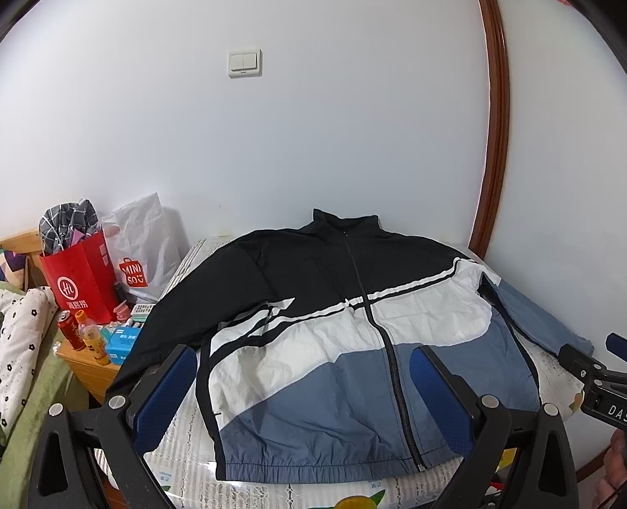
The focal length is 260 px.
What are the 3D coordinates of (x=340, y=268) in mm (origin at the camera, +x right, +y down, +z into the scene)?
(64, 32, 593)

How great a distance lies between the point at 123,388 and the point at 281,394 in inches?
10.16

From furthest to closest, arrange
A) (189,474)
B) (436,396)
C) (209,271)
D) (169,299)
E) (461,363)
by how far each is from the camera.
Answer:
(209,271), (169,299), (461,363), (189,474), (436,396)

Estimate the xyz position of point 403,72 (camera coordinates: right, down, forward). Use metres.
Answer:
(0.267, -0.542, 0.575)

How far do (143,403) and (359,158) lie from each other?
2.363 ft

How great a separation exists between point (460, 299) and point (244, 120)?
691 mm

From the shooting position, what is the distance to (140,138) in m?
0.570

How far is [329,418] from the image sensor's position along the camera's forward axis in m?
0.254

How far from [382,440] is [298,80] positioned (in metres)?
0.775

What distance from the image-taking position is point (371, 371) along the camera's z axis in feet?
1.004

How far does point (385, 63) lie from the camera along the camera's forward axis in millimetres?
563

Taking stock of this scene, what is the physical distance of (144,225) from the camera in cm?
57.9

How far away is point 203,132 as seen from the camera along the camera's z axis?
59.9 cm

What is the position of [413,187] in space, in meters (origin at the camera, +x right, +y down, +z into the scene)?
(0.306, -0.207, 0.722)

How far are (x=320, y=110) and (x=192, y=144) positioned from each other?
1.194 ft

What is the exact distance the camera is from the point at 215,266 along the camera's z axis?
52.8 cm

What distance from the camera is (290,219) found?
72.7cm

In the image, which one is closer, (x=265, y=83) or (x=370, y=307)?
(x=370, y=307)

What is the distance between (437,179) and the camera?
71.5cm

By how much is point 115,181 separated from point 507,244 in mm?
1288

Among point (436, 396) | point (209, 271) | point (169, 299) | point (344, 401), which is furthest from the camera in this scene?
point (209, 271)

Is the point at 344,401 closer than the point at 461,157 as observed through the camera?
Yes

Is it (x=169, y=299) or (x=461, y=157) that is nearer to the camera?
(x=169, y=299)
